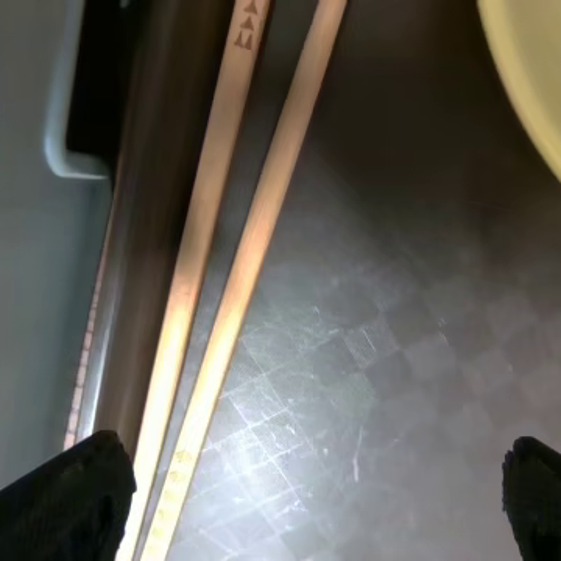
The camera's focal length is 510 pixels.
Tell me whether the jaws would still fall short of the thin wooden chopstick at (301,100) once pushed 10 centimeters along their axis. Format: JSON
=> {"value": false}
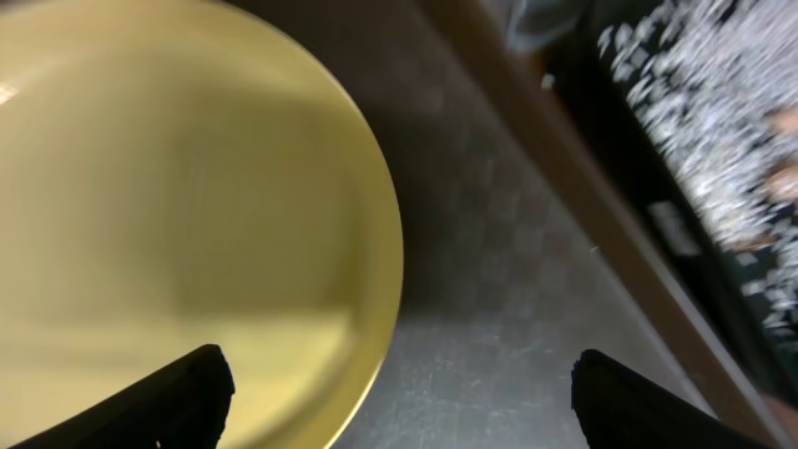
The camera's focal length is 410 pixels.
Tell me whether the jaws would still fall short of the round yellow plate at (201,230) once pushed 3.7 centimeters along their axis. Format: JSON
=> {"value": true}
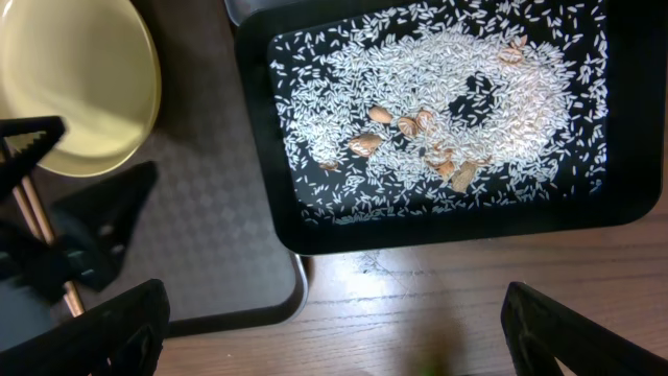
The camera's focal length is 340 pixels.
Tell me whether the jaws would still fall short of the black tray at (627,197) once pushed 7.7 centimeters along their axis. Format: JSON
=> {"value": true}
